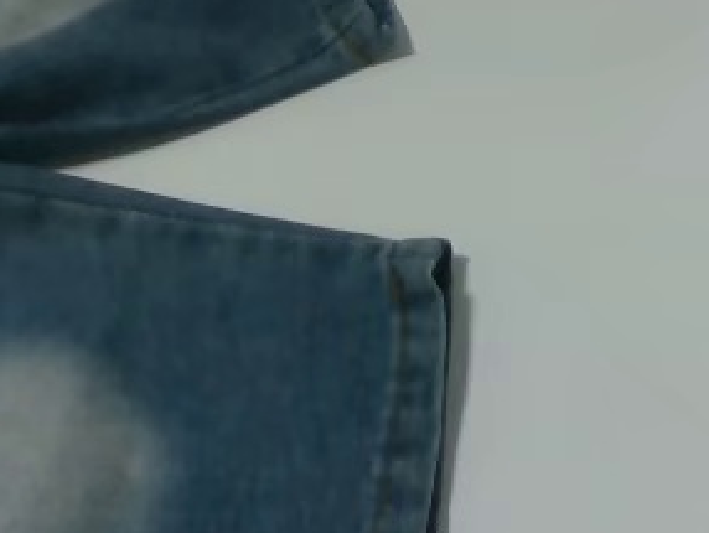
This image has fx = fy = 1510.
distance from camera to the spot at pixel (x=588, y=506)?
About 432 mm.
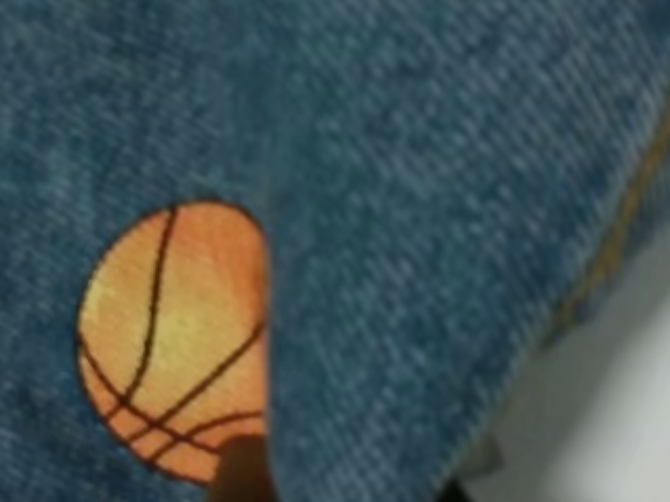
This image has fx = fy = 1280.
distance from camera to the spot at pixel (x=36, y=34)?
About 115 mm.
